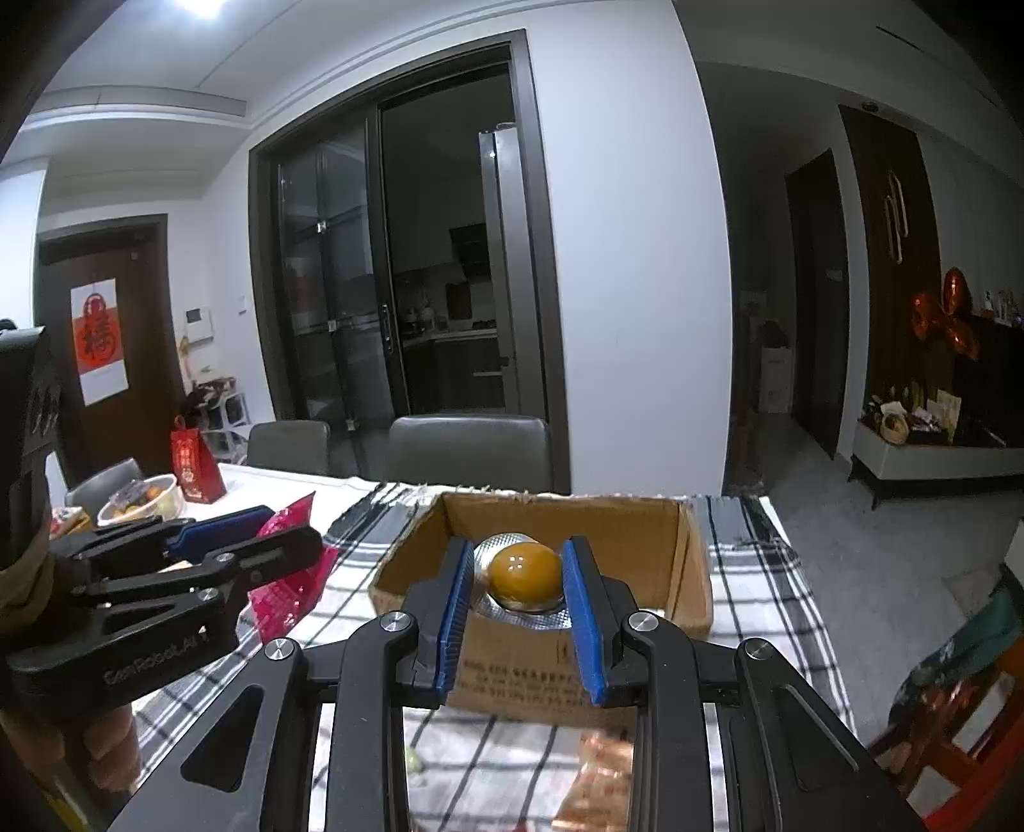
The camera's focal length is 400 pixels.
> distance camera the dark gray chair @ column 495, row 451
73.9cm.
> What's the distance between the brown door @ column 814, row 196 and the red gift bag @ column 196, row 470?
352.2cm.
